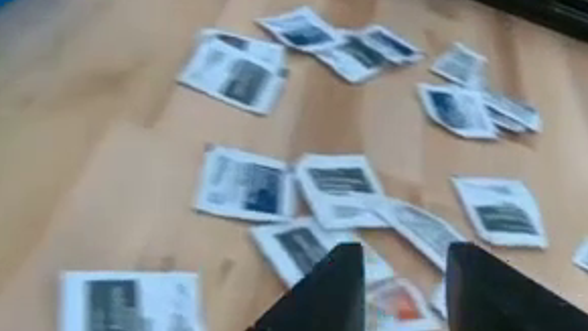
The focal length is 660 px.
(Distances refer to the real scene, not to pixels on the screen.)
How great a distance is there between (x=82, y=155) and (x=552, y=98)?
14.39 inches

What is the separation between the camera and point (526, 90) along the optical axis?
20.16 inches

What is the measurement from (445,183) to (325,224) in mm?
98

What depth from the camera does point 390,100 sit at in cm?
44.7

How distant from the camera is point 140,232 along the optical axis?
309mm

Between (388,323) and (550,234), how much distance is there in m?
0.14

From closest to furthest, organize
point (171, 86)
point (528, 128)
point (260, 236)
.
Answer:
point (260, 236), point (171, 86), point (528, 128)

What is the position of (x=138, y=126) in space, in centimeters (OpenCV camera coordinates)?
(-8.2, -2.1, 36.1)

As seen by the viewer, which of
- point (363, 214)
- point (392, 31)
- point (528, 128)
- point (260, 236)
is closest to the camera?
point (260, 236)

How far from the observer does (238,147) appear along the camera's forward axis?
0.37 meters

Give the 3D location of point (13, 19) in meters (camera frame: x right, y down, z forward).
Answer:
(-0.164, -0.086, 0.399)

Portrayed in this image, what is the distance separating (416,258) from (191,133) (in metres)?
0.14

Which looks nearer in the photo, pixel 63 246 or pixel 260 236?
pixel 63 246

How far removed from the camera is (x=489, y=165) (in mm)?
422

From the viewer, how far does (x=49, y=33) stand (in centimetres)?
39.8

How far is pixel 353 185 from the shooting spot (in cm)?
37.1

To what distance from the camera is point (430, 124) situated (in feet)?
1.44

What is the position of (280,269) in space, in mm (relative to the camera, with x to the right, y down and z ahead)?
(-5, 49, 313)

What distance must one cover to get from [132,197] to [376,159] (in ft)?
0.48

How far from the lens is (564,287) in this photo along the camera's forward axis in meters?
0.36

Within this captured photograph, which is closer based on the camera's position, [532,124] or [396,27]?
[532,124]

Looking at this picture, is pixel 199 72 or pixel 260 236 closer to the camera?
pixel 260 236

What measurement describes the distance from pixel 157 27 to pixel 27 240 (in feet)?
0.62
